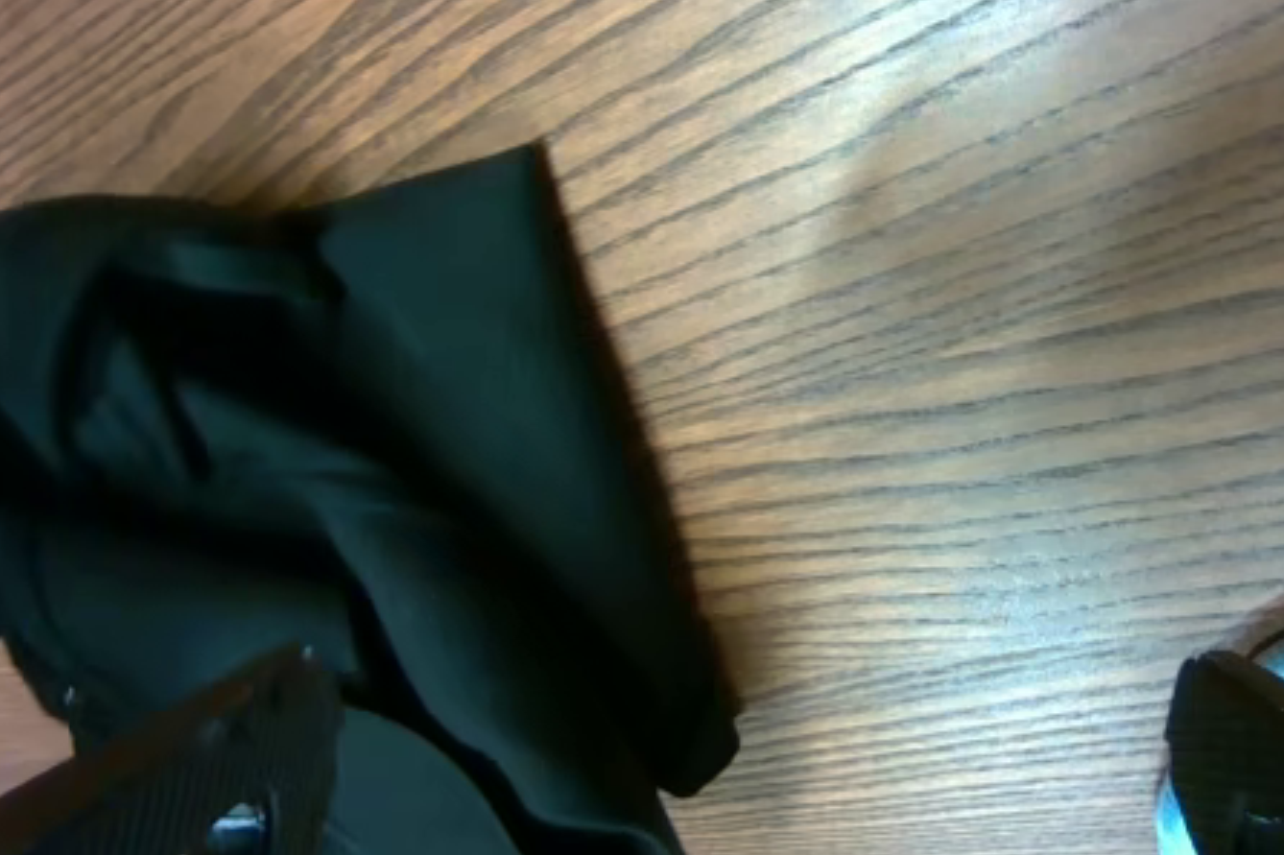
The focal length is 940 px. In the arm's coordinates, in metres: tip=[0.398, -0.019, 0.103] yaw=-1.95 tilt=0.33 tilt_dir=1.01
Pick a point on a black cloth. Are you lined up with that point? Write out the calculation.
Black cloth: pixel (231, 433)
Where the gripper would land: (925, 340)
Offset right in the picture ≈ -0.145 m
Offset up in the picture ≈ -0.025 m
Picture right, in the arm's axes = (cos(yaw), sin(yaw)) = (cos(-1.95), sin(-1.95)) = (-0.370, -0.929)
Picture up, in the arm's axes = (-sin(yaw), cos(yaw)) = (0.929, -0.370)
Move = offset right × picture right + offset up × picture up = -0.145 × (-0.370, -0.929) + (-0.025) × (0.929, -0.370) = (0.030, 0.144) m
New position = tip + move = (0.398, -0.019) + (0.030, 0.144) = (0.428, 0.125) m
Length of the move = √(0.030² + 0.144²) = 0.147 m
Lined up (within 0.02 m)? 0.147 ≥ 0.02, so no
